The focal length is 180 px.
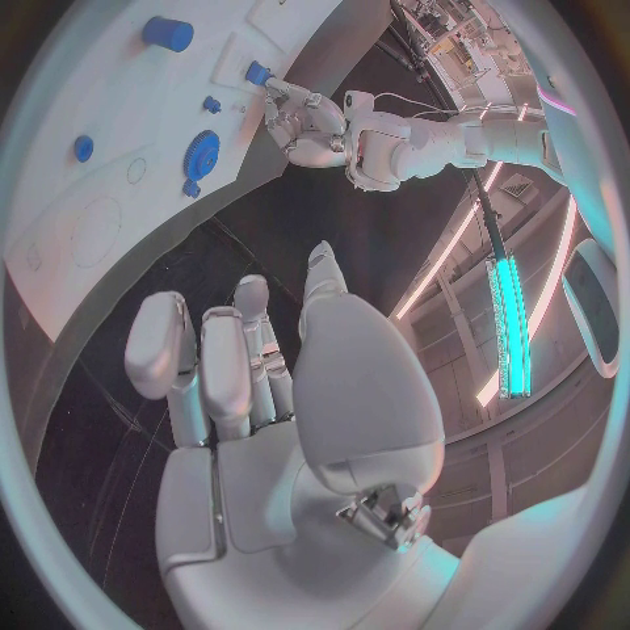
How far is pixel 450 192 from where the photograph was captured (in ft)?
3.21

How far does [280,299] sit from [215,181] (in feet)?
1.90

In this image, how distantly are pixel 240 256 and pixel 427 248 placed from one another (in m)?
1.29

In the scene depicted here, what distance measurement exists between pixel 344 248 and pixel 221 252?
71.2 cm

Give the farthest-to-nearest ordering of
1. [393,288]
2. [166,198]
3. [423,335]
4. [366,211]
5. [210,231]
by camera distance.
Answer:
[423,335] → [393,288] → [366,211] → [210,231] → [166,198]

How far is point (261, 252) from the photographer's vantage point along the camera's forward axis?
0.88 m

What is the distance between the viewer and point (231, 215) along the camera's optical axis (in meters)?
0.76

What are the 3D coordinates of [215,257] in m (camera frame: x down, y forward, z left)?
(-0.196, 0.692, 0.404)

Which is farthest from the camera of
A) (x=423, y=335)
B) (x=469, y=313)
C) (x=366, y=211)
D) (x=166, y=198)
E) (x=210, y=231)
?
(x=423, y=335)

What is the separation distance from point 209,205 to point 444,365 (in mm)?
3168

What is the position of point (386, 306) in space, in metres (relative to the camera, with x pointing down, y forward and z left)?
(-0.050, 1.335, -0.616)

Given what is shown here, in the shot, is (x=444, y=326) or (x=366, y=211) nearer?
(x=366, y=211)

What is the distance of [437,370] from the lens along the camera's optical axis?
2.35 metres

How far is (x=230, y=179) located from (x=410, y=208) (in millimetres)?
1146

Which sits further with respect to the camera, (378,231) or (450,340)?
(450,340)

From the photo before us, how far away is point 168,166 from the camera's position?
0.14m

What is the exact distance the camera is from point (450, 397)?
6.625 ft

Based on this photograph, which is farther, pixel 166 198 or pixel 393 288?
pixel 393 288

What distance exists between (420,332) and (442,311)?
0.48 metres

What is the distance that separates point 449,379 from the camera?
213.2 cm

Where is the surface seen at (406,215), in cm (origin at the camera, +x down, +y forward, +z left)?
(-53.4, 102.6, -65.6)

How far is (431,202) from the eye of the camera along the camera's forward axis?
1000 millimetres

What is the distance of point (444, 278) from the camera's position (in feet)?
7.69
